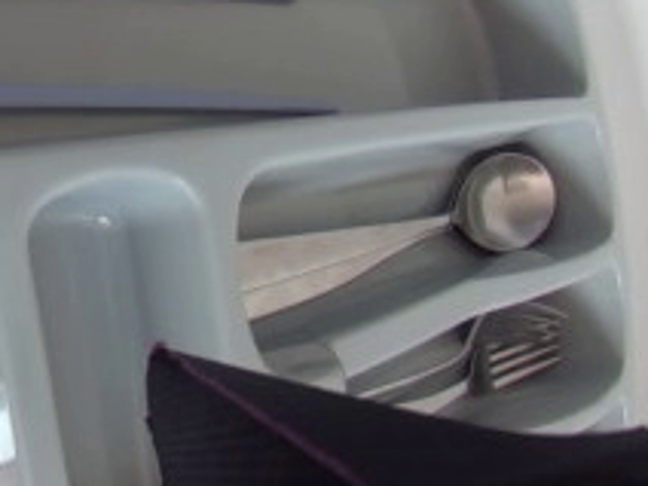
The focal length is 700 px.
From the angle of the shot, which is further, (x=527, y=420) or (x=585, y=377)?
(x=585, y=377)

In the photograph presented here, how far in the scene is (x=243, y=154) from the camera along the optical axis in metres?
0.17

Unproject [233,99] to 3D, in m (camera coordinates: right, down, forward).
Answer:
(-0.029, -0.047, 0.225)

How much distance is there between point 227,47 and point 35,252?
11.0 cm

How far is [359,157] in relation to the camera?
19.8cm

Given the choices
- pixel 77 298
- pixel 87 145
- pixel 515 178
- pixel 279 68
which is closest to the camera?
pixel 87 145

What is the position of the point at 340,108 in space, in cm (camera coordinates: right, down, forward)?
(0.8, -5.0, 26.4)

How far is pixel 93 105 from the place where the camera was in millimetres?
186

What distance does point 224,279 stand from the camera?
6.26 inches

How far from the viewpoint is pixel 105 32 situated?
19.3 cm

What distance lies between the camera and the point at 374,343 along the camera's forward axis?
0.23 m

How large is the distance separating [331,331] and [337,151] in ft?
0.21

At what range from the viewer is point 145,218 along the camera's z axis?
163mm

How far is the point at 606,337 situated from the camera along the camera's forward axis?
31.8 cm

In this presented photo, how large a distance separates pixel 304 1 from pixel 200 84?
66 millimetres

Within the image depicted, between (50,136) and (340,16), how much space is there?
0.458 feet

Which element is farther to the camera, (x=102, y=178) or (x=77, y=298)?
(x=77, y=298)
